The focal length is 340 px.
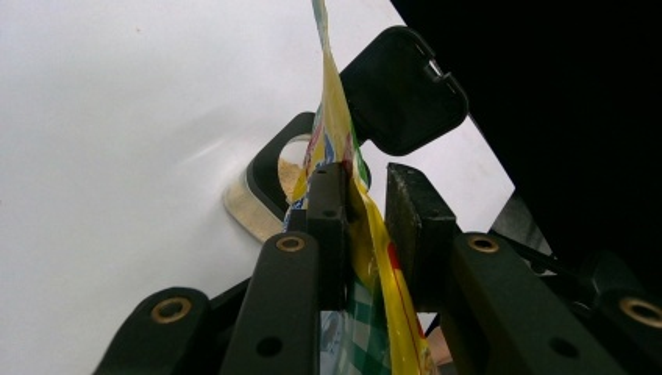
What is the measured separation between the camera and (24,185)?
21.1 centimetres

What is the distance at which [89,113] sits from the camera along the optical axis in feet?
0.786

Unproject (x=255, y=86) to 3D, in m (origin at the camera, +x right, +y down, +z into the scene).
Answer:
(-0.070, -0.094, 0.313)

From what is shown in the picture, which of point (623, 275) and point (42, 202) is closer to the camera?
point (42, 202)

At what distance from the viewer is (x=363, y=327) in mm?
88

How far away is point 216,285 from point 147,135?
12.5 centimetres

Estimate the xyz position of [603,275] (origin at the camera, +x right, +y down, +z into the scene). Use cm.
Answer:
(29.5, 9.5, 36.4)

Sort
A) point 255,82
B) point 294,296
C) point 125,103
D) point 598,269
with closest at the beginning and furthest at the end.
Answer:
1. point 294,296
2. point 125,103
3. point 255,82
4. point 598,269

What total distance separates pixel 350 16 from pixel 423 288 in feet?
1.287

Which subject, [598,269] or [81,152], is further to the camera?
[598,269]

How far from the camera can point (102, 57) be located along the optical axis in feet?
0.829

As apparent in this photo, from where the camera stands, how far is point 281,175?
8.61 inches

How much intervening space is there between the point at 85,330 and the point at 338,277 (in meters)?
0.210

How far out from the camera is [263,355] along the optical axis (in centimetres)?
5.0

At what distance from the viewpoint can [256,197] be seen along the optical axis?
8.49 inches

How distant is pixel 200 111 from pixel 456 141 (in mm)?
317

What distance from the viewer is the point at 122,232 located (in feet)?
0.761

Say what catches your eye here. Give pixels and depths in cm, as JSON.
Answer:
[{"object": "black hinged lid", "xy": [402, 89], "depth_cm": 21.2}]
